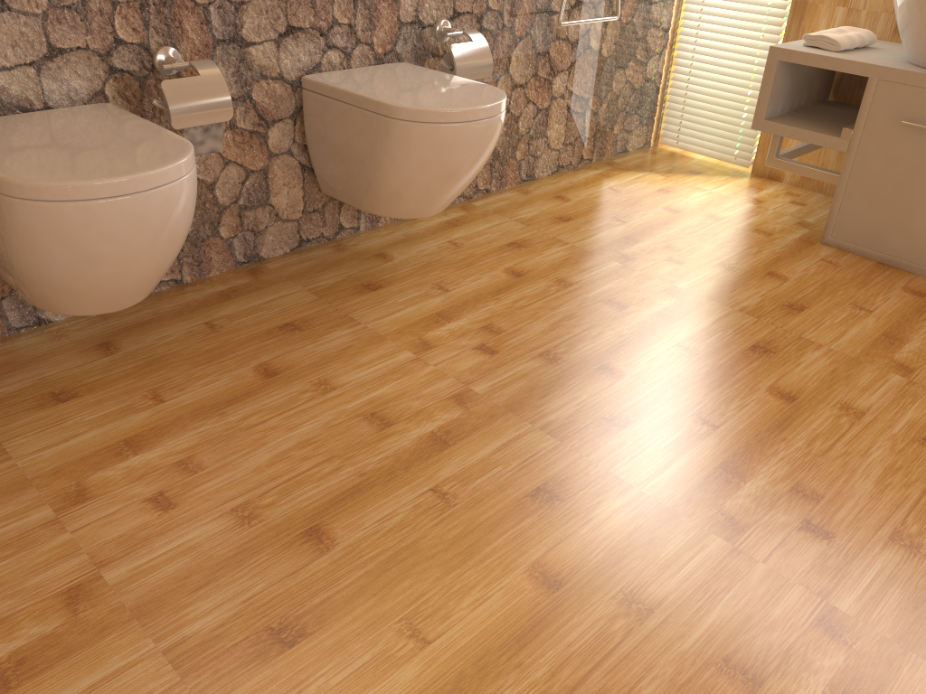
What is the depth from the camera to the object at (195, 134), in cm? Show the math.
Opposite edges: (159, 104), (222, 126)
Real span parallel to the image plane ~ 15.6 cm
Span in the image = sqrt((222 - 159)**2 + (126 - 104)**2) = 67 px
Focal length ~ 800 px
Distance = focal length * real span / span in the image = 800 * 15.6 / 67 = 186.3 cm
